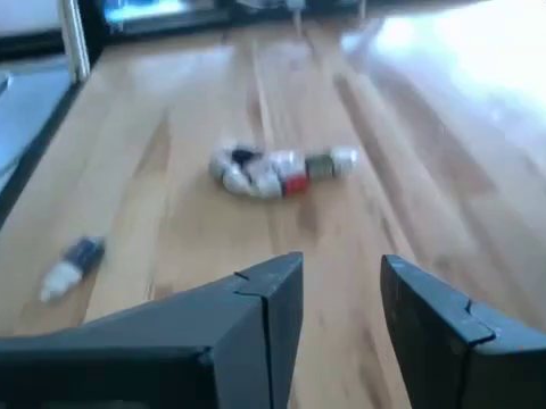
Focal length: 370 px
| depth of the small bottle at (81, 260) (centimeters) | 25.7 |
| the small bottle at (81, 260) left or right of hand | left |
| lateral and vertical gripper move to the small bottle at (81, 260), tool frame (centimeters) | 17.3 left, 7.1 down |
